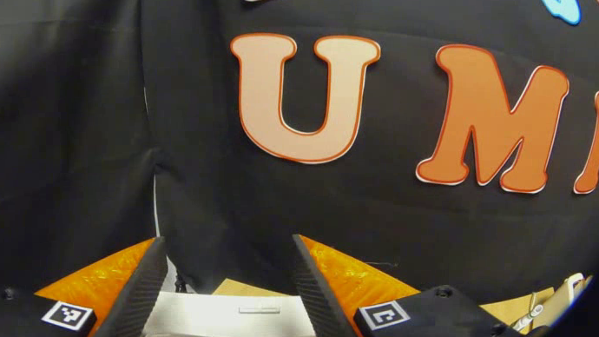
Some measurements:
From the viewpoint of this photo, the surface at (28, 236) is 37 cm away.
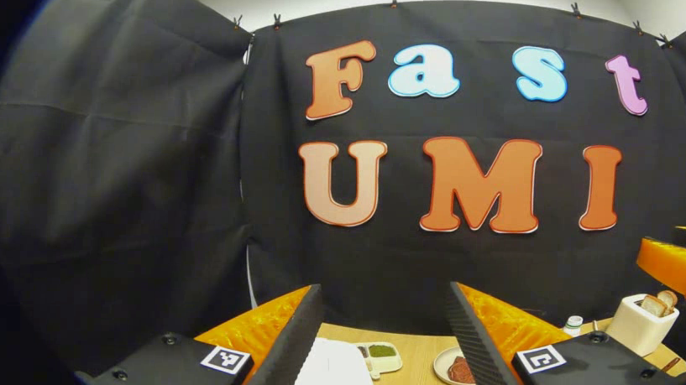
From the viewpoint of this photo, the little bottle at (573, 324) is 34 cm away.
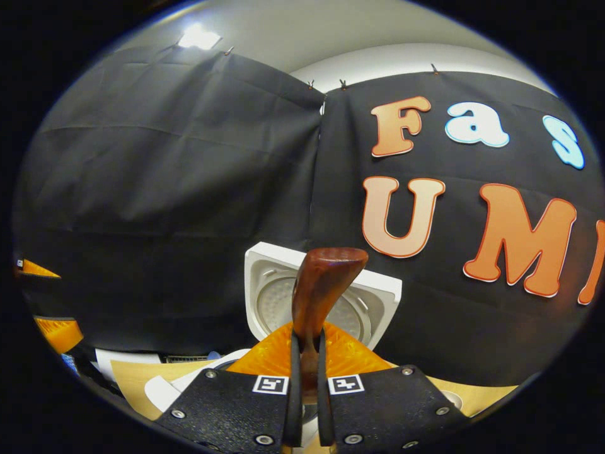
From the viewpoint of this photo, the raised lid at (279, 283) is 27 cm away.
